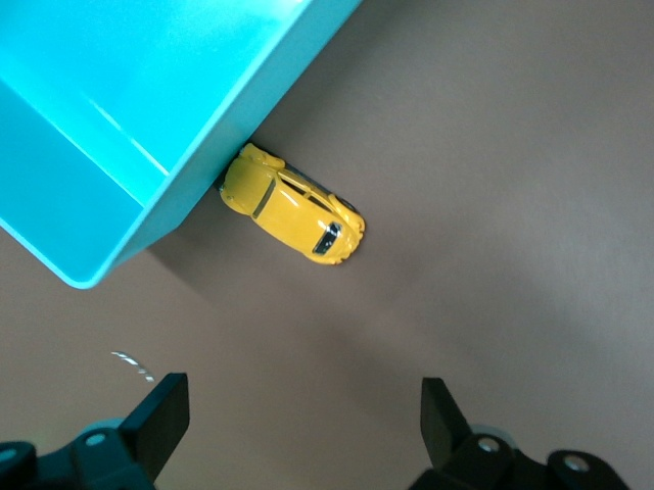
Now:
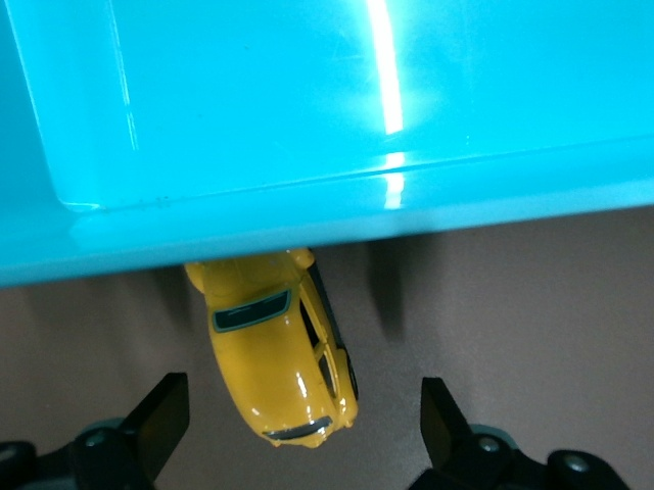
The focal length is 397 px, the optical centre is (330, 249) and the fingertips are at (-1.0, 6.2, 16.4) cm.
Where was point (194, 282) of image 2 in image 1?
[236, 211]
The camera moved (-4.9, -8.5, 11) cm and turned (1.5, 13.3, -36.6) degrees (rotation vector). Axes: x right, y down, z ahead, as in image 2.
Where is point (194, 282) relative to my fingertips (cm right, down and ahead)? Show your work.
Match in image 1: (236, 211)
Lens distortion: small
Without the rotation = (236, 211) rotated by (-1.5, -13.3, 36.6) degrees = (181, 137)
Disparity in y = 137 - 282 = -145 px
Pixels from centre = 137 - 249 = -112 px
Depth = (focal length × move down - pixels from centre × move ahead) / disparity = (397 × (-8.5) - (-112) × 11) / (-145) = (-3374.5 - (-1232)) / (-145) = -2142.5 / (-145) = 14.8 cm
Right of the camera = (x - centre x) × depth / focal length = (194 - 330) × 14.8 / 397 = -5.1 cm
Down from the camera = (y - centre y) × depth / focal length = (282 - 249) × 14.8 / 397 = 1.2 cm
Offset = (right, down, depth) - fingertips = (-5.1, 1.2, 14.8) - (-1.0, 6.2, 16.4) = (-4.1, -5.0, -1.6) cm
Would the fingertips close on that exact spot? no
